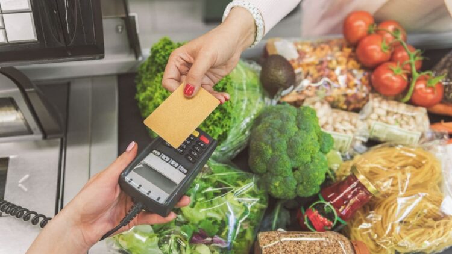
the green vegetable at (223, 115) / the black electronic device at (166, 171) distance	20 centimetres
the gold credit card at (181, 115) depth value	79 centimetres
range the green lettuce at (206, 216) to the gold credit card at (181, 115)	19 centimetres
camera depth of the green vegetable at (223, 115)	99 centimetres
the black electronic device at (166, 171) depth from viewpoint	82 centimetres
